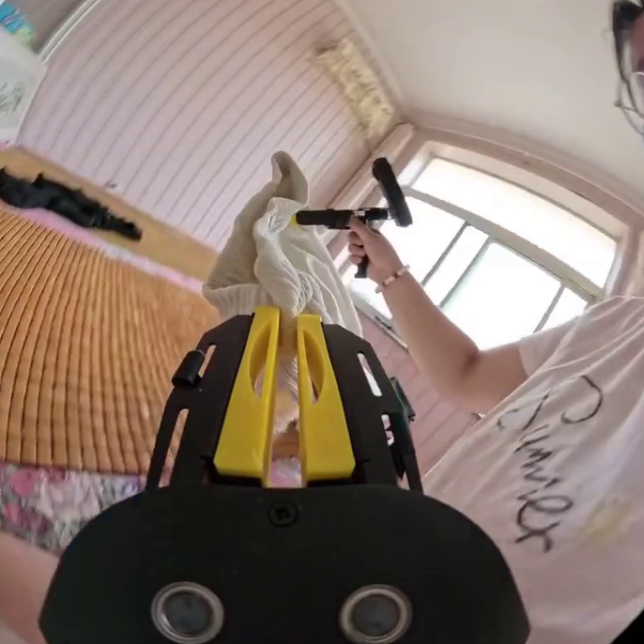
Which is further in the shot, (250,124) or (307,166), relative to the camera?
(307,166)

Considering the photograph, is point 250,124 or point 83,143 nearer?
point 83,143

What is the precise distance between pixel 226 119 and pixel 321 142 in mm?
938

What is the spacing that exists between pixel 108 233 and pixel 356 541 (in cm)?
133.3

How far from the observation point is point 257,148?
1821 millimetres

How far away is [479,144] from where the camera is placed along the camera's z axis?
183.3 centimetres

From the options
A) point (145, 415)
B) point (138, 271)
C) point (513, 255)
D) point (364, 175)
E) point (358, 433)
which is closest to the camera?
point (358, 433)

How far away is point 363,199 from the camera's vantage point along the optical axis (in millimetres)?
2456

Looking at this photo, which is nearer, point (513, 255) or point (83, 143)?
point (83, 143)

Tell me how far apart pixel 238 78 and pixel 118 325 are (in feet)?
6.47

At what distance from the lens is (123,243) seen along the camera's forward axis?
924mm

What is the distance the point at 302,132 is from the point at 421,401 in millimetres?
2383

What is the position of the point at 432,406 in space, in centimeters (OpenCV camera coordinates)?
(78.1, 58.9, 173.7)

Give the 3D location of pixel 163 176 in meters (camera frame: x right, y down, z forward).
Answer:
(-1.122, -1.050, 1.495)

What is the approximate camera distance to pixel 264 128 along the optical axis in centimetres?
173.9

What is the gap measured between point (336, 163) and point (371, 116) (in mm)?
611

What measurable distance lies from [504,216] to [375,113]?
1.57m

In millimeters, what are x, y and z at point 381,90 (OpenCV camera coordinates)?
(658, -2241, 1956)

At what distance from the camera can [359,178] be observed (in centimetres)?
242.8

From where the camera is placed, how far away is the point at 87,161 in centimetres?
107.4

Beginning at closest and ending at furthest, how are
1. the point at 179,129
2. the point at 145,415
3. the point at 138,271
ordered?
the point at 145,415
the point at 138,271
the point at 179,129

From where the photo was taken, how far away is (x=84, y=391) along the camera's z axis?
336 millimetres

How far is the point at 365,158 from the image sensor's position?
2.49 m
